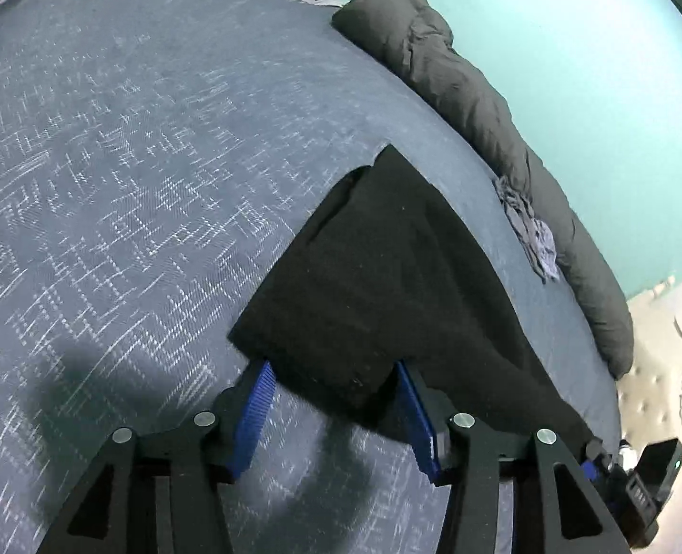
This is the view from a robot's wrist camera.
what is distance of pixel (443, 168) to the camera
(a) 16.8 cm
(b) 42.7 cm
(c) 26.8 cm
b
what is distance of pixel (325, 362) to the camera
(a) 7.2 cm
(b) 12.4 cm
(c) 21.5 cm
b
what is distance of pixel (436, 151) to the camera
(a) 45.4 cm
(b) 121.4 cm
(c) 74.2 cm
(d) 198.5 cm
a
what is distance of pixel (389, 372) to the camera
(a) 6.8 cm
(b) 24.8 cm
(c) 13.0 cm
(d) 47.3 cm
c
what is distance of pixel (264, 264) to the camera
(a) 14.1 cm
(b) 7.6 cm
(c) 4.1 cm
a
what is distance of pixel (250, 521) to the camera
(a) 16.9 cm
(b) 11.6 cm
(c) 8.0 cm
c
